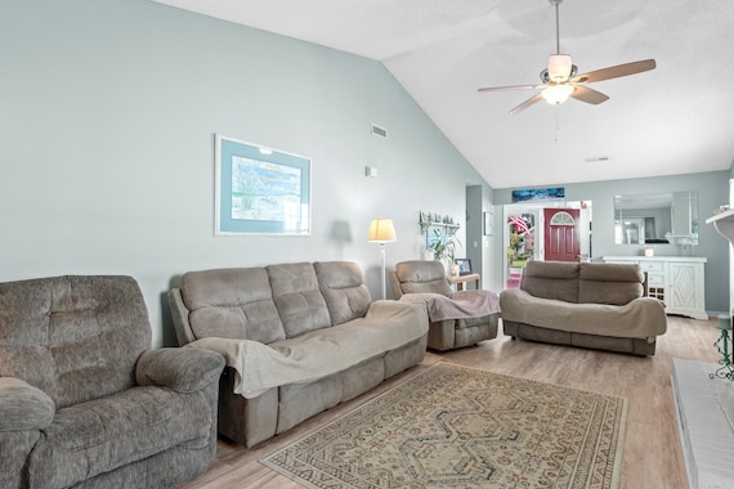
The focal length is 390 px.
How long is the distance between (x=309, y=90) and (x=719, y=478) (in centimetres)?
395

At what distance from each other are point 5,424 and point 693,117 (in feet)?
21.5

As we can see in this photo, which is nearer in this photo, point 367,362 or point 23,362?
point 23,362

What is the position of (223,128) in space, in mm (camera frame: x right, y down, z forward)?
(-1108, -901, 3127)

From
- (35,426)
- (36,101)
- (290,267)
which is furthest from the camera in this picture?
(290,267)

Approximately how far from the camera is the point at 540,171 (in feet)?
22.2

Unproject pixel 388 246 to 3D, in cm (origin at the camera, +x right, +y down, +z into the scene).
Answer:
(27, 3, 495)

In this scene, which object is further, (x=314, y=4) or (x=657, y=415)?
(x=314, y=4)

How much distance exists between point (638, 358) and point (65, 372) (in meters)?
4.58

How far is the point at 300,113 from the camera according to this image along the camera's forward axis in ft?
12.4

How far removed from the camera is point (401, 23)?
3526mm

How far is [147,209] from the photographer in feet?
8.79

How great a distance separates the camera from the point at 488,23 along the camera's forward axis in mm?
3651

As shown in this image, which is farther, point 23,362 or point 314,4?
point 314,4

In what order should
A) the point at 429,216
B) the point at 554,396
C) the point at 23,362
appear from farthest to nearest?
the point at 429,216 → the point at 554,396 → the point at 23,362

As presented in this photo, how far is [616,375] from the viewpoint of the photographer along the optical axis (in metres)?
3.32

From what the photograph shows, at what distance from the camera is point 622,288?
14.0 feet

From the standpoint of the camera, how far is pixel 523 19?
140 inches

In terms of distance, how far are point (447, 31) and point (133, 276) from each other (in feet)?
11.1

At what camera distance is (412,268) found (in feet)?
15.0

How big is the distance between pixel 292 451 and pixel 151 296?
140cm

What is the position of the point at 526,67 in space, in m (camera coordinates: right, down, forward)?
(1.73, -1.92, 4.25)

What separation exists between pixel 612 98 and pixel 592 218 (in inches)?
118
